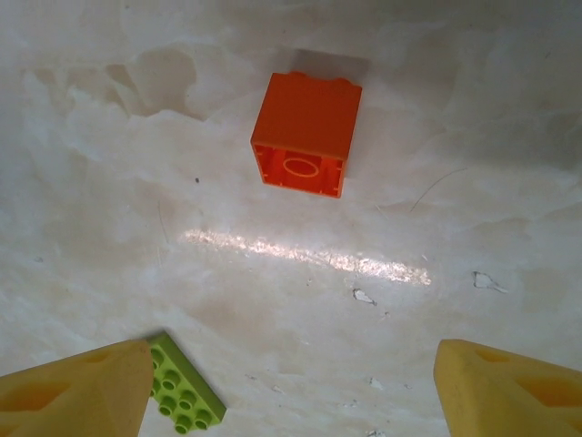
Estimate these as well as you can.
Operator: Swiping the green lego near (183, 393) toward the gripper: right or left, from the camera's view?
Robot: right
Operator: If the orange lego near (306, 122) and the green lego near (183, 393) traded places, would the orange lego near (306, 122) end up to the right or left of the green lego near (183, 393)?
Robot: left
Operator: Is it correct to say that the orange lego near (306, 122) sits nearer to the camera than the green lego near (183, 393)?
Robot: yes
